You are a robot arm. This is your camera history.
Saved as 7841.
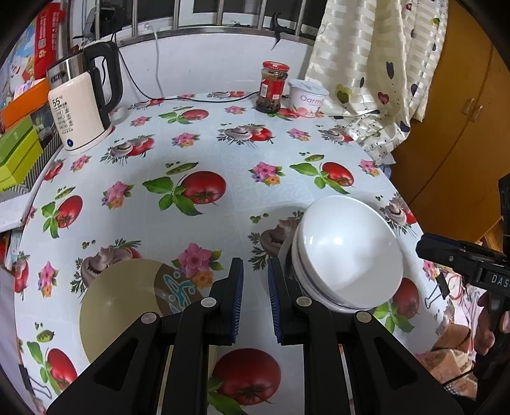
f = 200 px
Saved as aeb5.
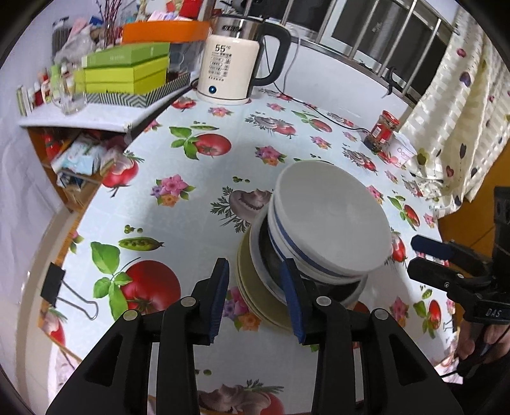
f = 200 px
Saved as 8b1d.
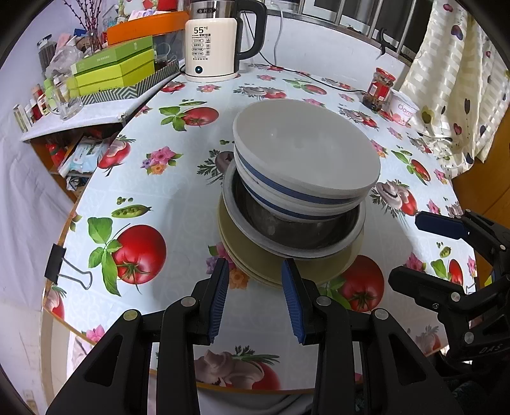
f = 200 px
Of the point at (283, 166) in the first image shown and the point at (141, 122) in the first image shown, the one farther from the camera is the point at (141, 122) in the first image shown.
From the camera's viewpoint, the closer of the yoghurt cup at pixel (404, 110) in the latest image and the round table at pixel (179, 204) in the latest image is the round table.
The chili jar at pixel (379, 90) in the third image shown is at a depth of 38.7 centimeters.
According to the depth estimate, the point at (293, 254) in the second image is 12.6 centimeters from the camera.
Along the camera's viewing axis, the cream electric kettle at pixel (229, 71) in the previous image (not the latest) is 35.8 centimeters out.
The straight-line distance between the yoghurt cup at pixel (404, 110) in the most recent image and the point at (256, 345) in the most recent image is 68.0 centimeters.
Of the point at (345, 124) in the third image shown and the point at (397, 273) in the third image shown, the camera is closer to the point at (397, 273) in the third image shown.
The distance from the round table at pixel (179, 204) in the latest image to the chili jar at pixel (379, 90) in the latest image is 58.8 centimeters.
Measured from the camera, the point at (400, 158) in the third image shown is 33.0 centimeters away.
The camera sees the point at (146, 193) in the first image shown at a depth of 25.9 centimeters.
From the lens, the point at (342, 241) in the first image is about 18.2 centimeters away.
